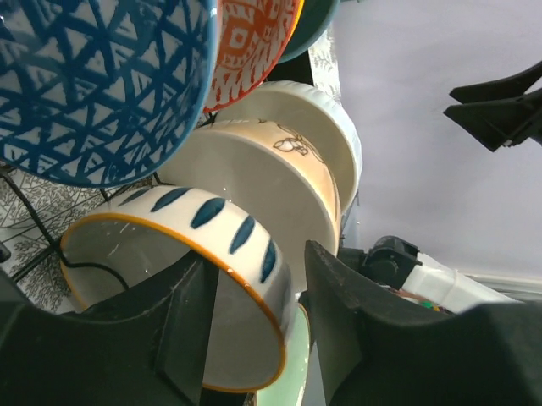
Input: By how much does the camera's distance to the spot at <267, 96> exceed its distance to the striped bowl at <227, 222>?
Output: Around 86 mm, I think.
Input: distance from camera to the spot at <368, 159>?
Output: That's 783 mm.
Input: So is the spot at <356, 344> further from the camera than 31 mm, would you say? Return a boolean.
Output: True
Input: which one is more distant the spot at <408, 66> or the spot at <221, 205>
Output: I'd go with the spot at <408, 66>.
